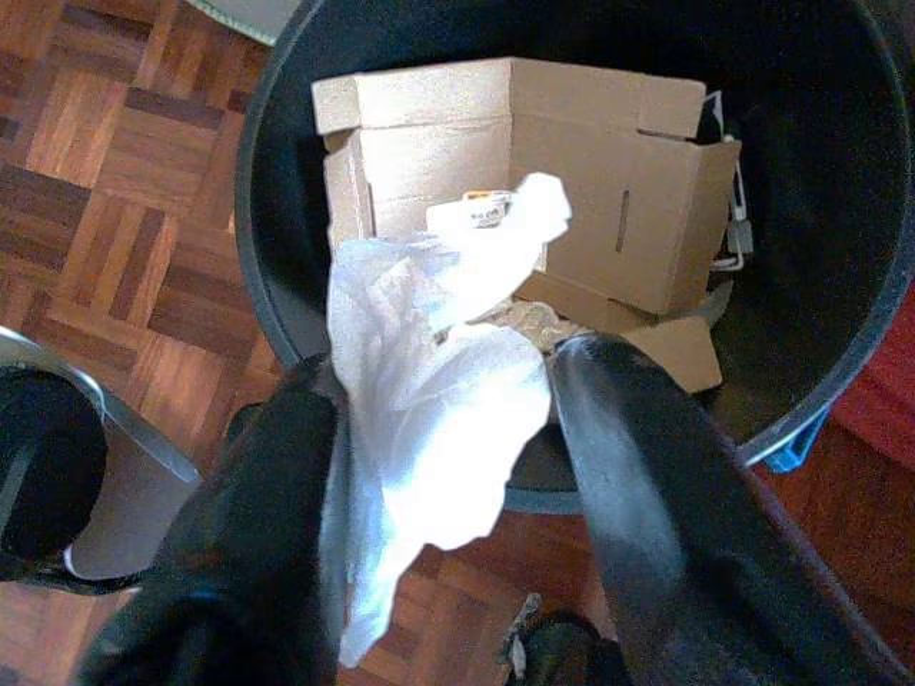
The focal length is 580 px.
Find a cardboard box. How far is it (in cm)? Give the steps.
Pixel: (423, 135)
Opposite edges: (327, 137), (726, 206)
Span in pixels = √((726 - 327)² + (206 - 137)²) = 405 px
Actual span ≈ 23.6 cm
Depth = focal length · actual span / span in pixels = 580 · 23.6 / 405 = 33.8 cm
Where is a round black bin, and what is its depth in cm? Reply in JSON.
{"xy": [811, 75], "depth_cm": 27.9}
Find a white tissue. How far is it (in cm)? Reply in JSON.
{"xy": [449, 393], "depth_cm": 9.0}
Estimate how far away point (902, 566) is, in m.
0.493
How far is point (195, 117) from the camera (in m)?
0.642
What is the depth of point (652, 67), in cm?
35.9
